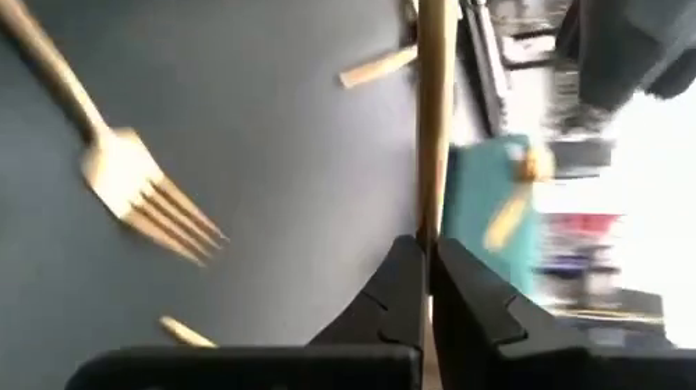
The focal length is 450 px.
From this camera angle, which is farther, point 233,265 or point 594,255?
point 594,255

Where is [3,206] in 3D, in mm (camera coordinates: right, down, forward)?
(-98, 3, 136)

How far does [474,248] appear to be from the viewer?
45.4 centimetres

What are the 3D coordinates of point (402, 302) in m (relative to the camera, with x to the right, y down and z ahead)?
(0.009, 0.017, 0.071)

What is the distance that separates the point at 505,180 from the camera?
21.51 inches

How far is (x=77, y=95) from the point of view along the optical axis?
0.492ft

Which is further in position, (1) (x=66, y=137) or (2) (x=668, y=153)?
(2) (x=668, y=153)

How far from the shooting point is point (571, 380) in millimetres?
40

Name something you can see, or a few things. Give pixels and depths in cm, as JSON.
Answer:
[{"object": "thin gold utensil handle", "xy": [431, 80], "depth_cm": 8.2}]

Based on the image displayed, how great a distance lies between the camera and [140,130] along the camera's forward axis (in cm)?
17.3

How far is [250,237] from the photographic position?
0.226 meters

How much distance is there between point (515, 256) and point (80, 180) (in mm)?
478

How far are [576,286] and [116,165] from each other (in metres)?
3.244

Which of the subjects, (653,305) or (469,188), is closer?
(469,188)

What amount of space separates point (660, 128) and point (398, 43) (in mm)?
3948

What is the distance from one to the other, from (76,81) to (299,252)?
0.479 feet

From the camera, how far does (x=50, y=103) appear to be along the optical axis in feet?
0.479

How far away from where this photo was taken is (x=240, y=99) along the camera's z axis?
21.9cm
